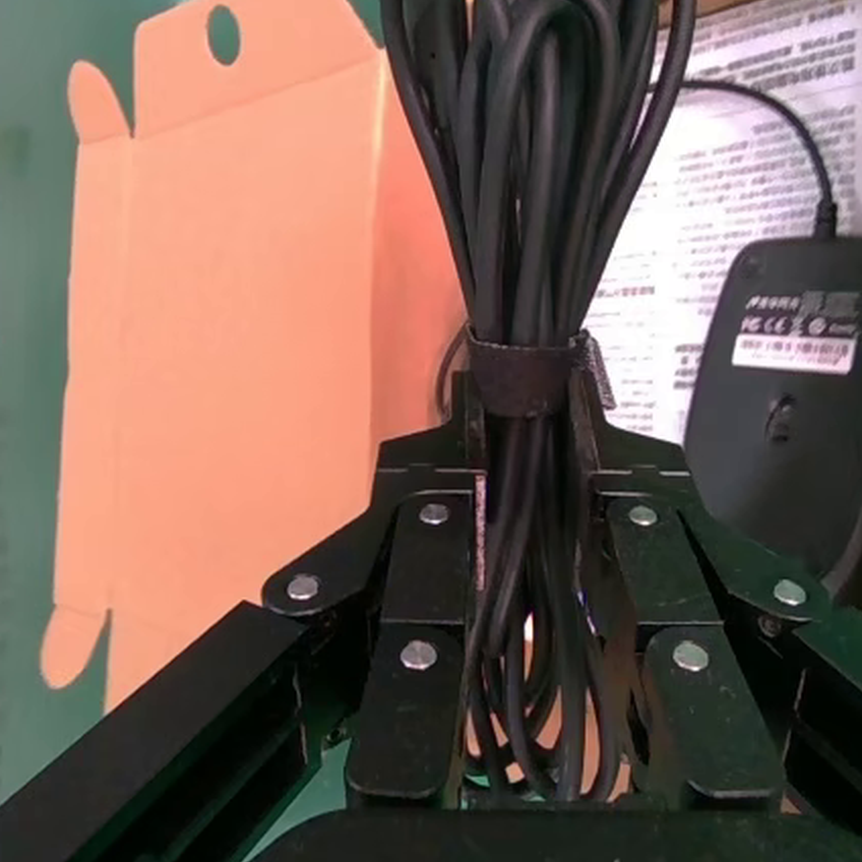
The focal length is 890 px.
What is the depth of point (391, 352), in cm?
29.3
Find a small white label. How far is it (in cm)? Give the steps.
Location: (806, 354)
Opposite edges: (735, 350), (852, 356)
Apparent span = √((852 - 735)² + (356 - 350)²) = 117 px
Physical span ≈ 3.1 cm
Distance from the camera = focal length × physical span / apparent span = 890 × 3.1 / 117 = 23.6 cm
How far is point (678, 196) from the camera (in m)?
0.268
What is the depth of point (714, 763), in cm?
8.0
